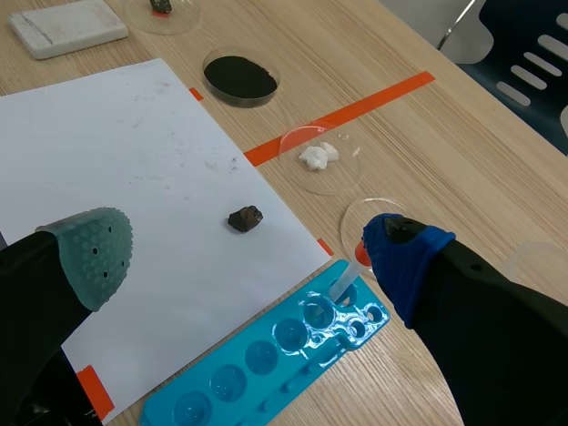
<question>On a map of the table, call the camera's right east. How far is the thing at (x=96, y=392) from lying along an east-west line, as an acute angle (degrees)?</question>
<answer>50</answer>
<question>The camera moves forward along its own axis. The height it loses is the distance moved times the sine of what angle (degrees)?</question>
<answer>57</answer>
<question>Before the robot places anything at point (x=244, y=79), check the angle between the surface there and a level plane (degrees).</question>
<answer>3</answer>
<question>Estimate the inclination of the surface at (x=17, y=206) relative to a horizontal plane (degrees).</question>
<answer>1</answer>
